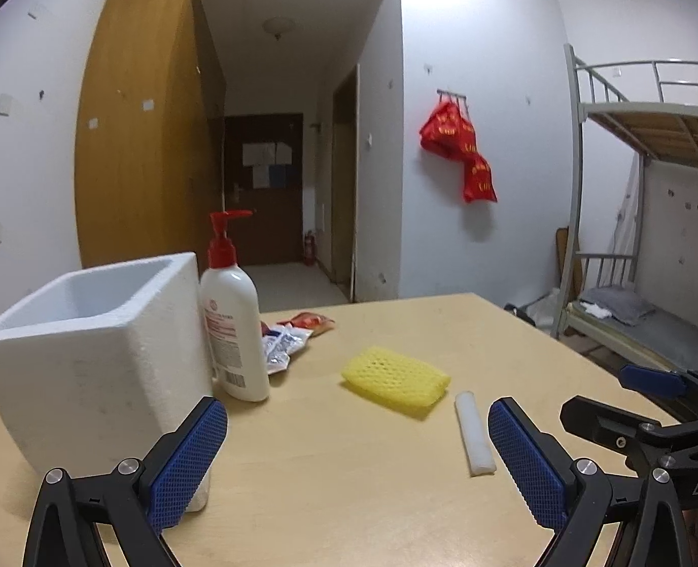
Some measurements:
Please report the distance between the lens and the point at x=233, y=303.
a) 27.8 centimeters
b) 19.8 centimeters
a
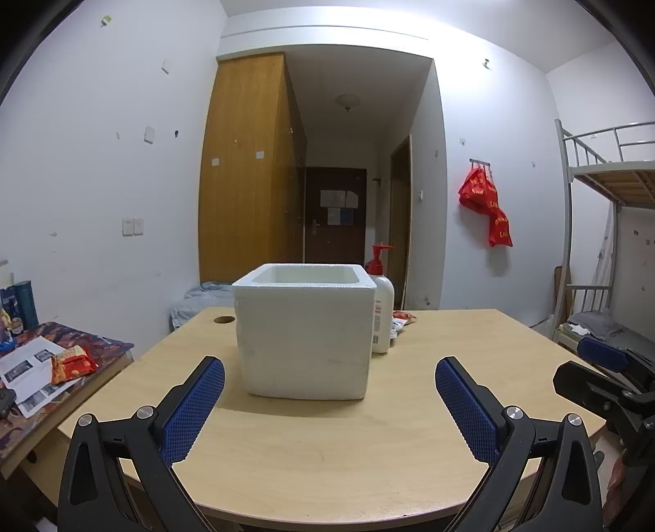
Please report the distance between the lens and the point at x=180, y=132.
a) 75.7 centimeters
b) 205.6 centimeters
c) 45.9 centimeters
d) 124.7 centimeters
d
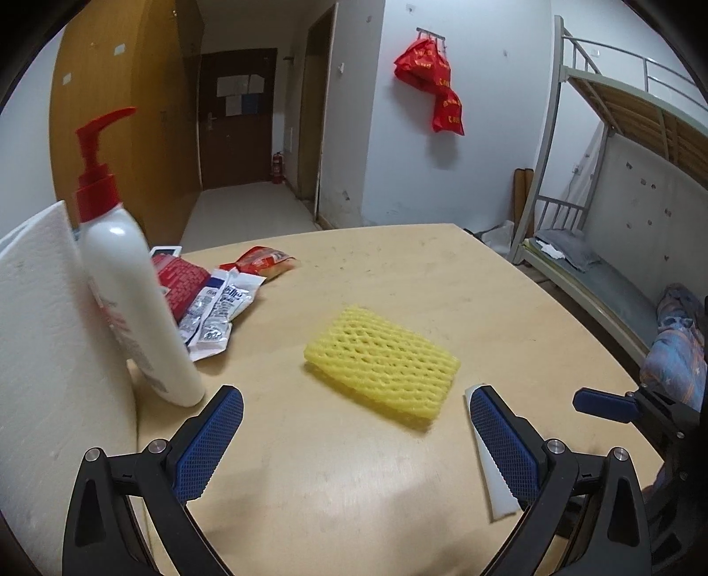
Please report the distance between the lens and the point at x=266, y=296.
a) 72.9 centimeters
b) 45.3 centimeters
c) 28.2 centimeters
c
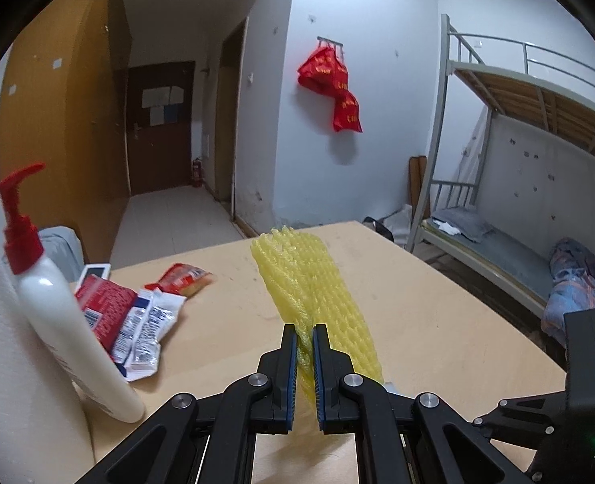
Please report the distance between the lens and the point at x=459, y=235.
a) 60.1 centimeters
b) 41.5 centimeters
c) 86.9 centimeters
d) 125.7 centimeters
d
